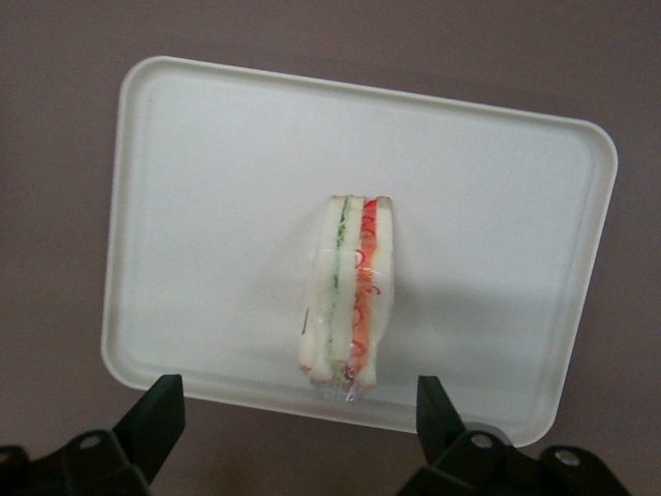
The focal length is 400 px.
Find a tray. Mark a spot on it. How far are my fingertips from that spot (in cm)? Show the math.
Where the fingertips would meet: pixel (303, 381), depth: about 16.3 cm
Tray: pixel (232, 159), depth: about 31.6 cm
Forward = object depth - fingertip depth = 31.6 - 16.3 = 15.3 cm
Right of the fingertips: about -6.7 cm
Down from the fingertips: about -12.6 cm
Total distance = sqrt(forward^2 + right^2 + down^2) = sqrt(15.3^2 + (-6.7)^2 + (-12.6)^2) = 20.9 cm
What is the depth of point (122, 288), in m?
0.333
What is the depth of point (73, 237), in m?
0.332
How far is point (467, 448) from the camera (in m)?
0.101
